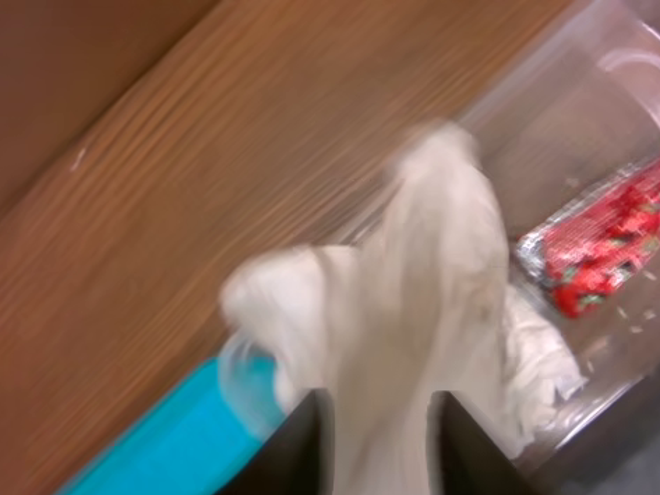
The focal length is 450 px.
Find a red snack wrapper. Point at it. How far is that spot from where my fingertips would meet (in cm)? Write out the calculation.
Where the fingertips would meet: pixel (377, 415), depth ~ 9.5 cm
Red snack wrapper: pixel (592, 246), depth ~ 25.3 cm
Ahead = object depth - fingertip depth = 25.3 - 9.5 = 15.8 cm
Right of the fingertips ~ 12.0 cm
Down from the fingertips ~ -3.7 cm
Distance = sqrt(ahead**2 + right**2 + down**2) = sqrt(15.8**2 + 12.0**2 + (-3.7)**2) = 20.2 cm
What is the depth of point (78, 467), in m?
0.304
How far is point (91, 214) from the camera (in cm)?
31.1
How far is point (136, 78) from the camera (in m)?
0.309
